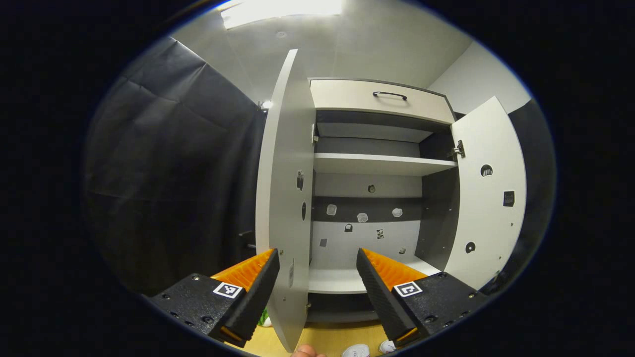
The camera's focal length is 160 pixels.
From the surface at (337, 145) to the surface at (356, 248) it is 19.2 inches.
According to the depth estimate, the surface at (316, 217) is 23.6 inches from the camera.
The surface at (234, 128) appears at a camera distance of 28.1 inches.
